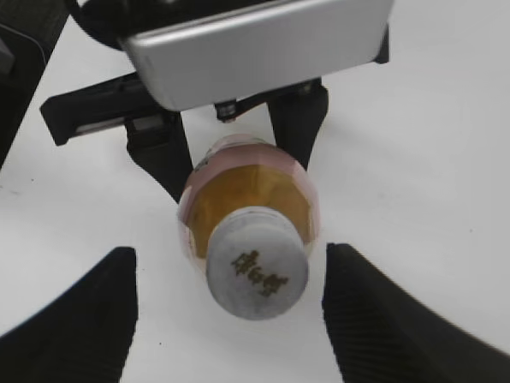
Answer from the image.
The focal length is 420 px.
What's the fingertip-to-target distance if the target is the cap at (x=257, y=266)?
The gap from the gripper tips to the cap at (x=257, y=266) is around 0.008 m.
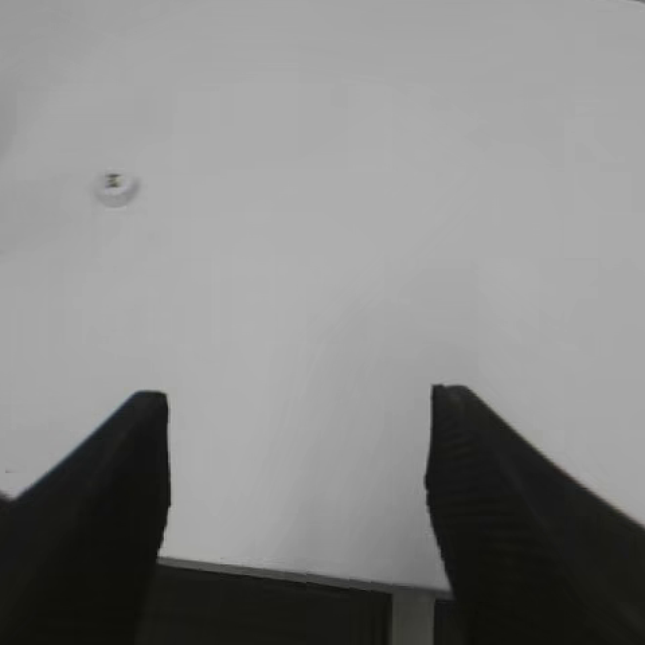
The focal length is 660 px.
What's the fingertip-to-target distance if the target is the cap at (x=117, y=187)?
The gap from the gripper tips to the cap at (x=117, y=187) is around 0.401 m.
